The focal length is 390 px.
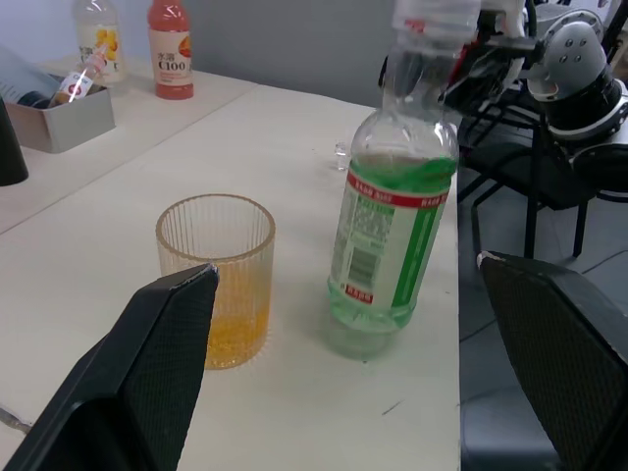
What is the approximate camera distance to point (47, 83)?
487mm

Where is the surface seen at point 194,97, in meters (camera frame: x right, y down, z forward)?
(-0.204, -0.235, 0.661)

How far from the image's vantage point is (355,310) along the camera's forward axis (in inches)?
10.07

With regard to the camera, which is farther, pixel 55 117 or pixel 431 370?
pixel 55 117

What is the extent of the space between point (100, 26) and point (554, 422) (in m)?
0.697

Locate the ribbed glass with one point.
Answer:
(218, 278)

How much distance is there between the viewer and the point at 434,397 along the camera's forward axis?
9.98 inches

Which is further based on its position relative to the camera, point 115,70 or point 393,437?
point 115,70

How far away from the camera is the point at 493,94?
0.781 feet

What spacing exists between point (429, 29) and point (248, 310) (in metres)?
0.180

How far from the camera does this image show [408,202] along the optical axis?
211 mm

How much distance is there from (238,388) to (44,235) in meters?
0.232

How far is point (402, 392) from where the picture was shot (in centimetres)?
25.5

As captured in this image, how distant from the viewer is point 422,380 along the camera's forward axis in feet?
0.867

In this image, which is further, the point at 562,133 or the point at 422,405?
the point at 562,133

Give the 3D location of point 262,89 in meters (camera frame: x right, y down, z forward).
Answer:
(-0.099, -0.280, 0.747)

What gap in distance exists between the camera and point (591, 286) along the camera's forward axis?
2.82 inches

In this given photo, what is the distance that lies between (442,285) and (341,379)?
0.455ft
